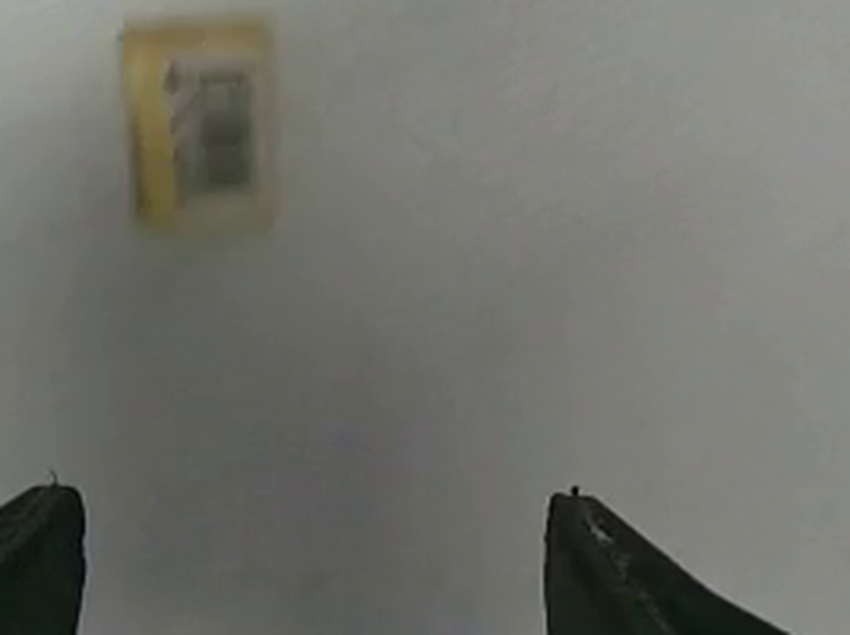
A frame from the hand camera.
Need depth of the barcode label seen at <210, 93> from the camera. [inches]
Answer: 7.6 inches.
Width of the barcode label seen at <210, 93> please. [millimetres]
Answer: Looks like 13 millimetres.
